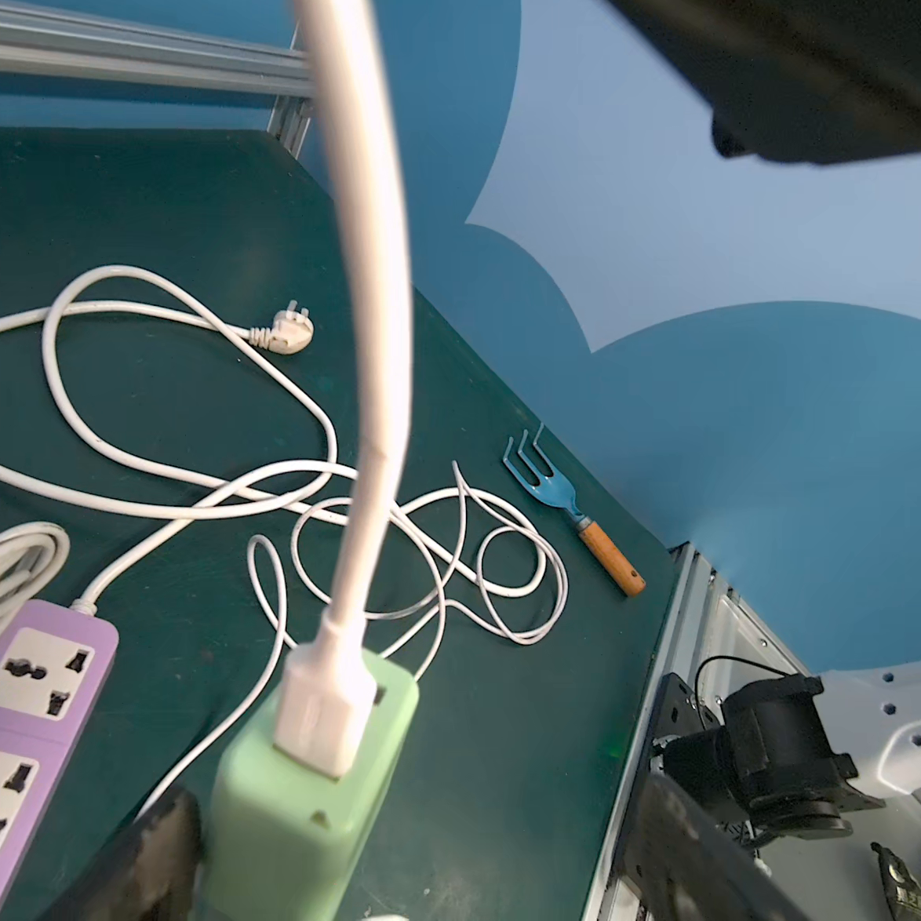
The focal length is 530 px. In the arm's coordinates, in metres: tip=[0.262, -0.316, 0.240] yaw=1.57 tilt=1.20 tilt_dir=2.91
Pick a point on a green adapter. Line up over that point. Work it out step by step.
Green adapter: at (293, 802)
Spot straight below the gripper: (179, 884)
Gap right in the picture ≈ -0.025 m (measured parallel to the ground, though from here the point appears right of the landing spot)
Gap up in the picture ≈ -0.005 m (measured parallel to the ground, though from here the point appears above the landing spot)
Picture right, in the arm's axes = (cos(yaw), sin(yaw)) = (cos(1.57), sin(1.57)) = (0.001, 1.000)
Picture up, in the arm's axes = (-sin(yaw), cos(yaw)) = (-1.000, 0.001)
Move = gap right × picture right + gap up × picture up = -0.025 × (0.001, 1.000) + (-0.005) × (-1.000, 0.001) = (0.005, -0.025) m
Goal = tip + move = (0.262, -0.316) + (0.005, -0.025) = (0.267, -0.341) m
Distance to move = √(0.005² + (-0.025)²) = 0.025 m
Lined up to begin with (within 0.02 m)? 0.025 ≥ 0.02, so no
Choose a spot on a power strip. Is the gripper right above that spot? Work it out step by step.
Power strip: at (0, 761)
Spot straight below the gripper: (179, 884)
Gap right in the picture ≈ -0.085 m
Gap up in the picture ≈ 0.035 m
Picture right, in the arm's axes = (cos(yaw), sin(yaw)) = (cos(1.57), sin(1.57)) = (0.001, 1.000)
Picture up, in the arm's axes = (-sin(yaw), cos(yaw)) = (-1.000, 0.001)
Move = gap right × picture right + gap up × picture up = -0.085 × (0.001, 1.000) + 0.035 × (-1.000, 0.001) = (-0.035, -0.085) m
Goal = tip + move = (0.262, -0.316) + (-0.035, -0.085) = (0.227, -0.401) m
Distance to move = √((-0.035)² + (-0.085)²) = 0.092 m
Lined up (within 0.02 m)? 0.092 ≥ 0.02, so no
